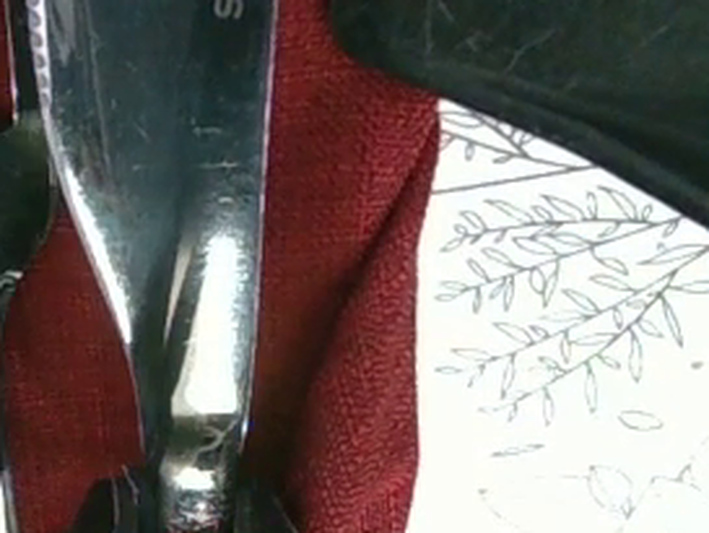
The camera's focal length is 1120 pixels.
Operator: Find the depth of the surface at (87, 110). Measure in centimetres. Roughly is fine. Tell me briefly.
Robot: About 11 cm from the camera.
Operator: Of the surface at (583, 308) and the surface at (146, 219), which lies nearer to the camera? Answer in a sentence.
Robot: The surface at (146, 219) sits closer.
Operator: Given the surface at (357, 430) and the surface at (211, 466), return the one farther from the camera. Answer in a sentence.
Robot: That's the surface at (357, 430).
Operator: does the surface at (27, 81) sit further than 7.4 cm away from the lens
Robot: Yep.
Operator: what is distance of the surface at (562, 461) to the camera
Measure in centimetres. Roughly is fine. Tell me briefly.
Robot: About 18 cm from the camera.
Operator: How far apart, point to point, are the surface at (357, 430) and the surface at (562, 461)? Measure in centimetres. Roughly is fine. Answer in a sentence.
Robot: My estimate is 4 cm.
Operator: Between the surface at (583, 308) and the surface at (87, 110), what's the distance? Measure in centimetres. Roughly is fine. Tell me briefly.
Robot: Around 8 cm, point to point.
